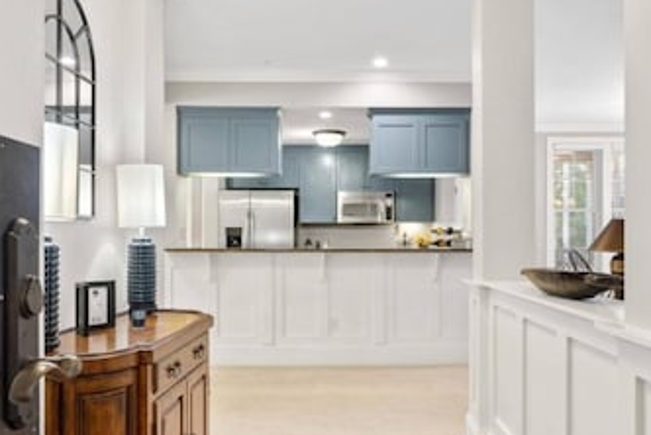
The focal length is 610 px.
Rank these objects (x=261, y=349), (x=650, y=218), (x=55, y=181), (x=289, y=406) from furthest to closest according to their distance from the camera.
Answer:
(x=261, y=349) → (x=289, y=406) → (x=55, y=181) → (x=650, y=218)

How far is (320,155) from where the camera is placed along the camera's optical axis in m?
8.65

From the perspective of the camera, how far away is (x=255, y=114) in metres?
5.91

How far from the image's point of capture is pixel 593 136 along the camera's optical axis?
7756 millimetres

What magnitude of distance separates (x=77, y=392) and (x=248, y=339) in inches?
138

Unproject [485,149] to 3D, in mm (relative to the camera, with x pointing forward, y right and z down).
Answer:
(3073, 825, -349)

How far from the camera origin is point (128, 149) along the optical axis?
3101 mm

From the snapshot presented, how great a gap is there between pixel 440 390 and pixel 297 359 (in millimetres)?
1345

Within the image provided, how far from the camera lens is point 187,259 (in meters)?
5.27

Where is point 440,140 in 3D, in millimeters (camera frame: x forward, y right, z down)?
(5858, 1127, -759)

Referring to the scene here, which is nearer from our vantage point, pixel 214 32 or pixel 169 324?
pixel 169 324

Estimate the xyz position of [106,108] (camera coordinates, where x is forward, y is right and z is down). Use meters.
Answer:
(2.89, -1.01, -0.51)

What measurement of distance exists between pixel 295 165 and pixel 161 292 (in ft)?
14.1

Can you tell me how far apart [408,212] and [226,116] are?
324 cm

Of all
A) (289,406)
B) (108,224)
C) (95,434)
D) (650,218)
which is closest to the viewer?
(650,218)

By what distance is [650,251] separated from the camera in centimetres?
133

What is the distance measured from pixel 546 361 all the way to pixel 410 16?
9.57 feet

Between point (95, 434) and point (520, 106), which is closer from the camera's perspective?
point (95, 434)

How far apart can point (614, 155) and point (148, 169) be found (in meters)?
6.76

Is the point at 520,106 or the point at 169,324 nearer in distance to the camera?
the point at 169,324

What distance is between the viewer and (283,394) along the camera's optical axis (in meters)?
4.36

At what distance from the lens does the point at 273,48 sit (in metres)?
5.17

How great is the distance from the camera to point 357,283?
526 centimetres
